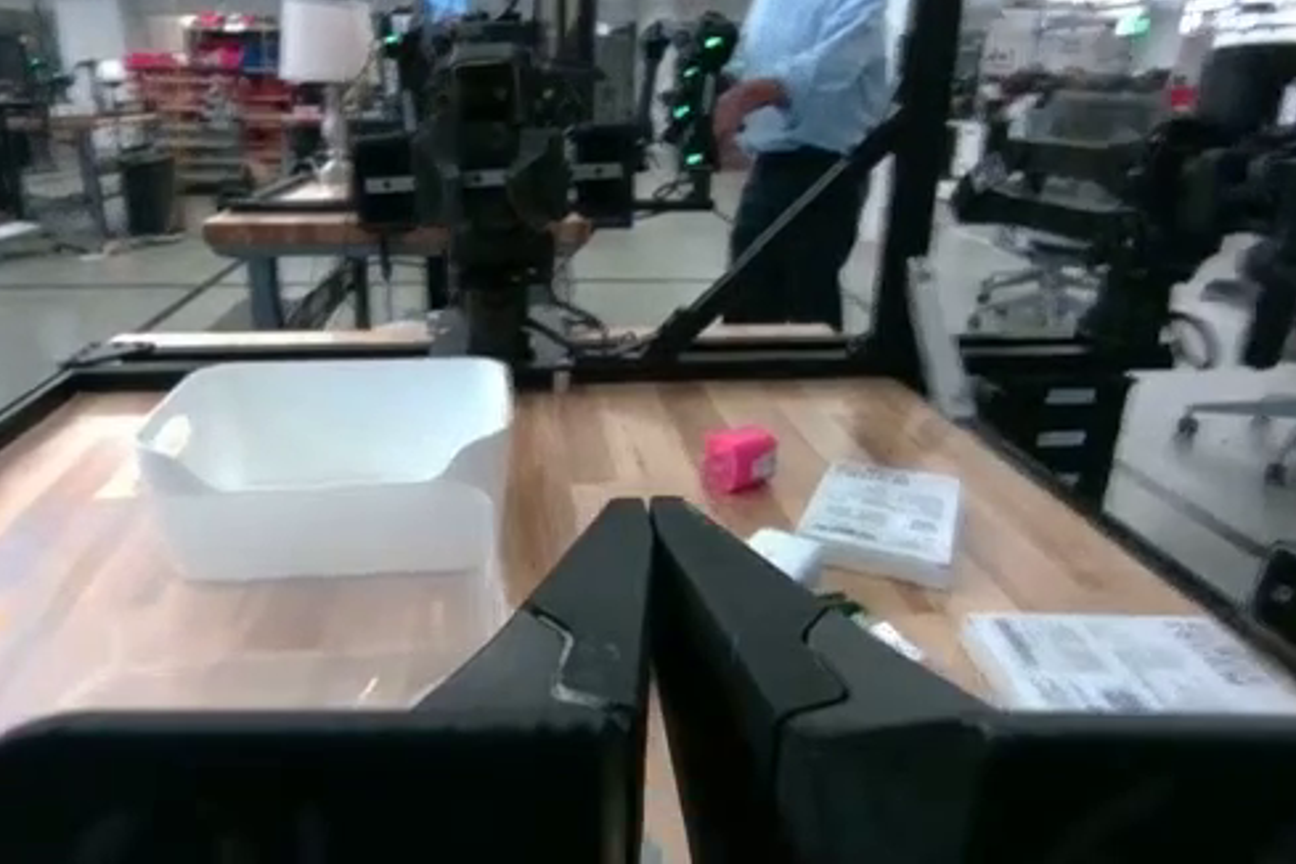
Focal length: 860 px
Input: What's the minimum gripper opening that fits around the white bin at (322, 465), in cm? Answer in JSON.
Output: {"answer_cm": 18.7}
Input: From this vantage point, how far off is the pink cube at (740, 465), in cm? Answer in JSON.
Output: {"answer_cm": 56.9}
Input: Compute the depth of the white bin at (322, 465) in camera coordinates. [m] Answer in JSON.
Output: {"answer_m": 0.577}
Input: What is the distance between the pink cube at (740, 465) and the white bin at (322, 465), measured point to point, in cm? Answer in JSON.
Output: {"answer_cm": 28.0}
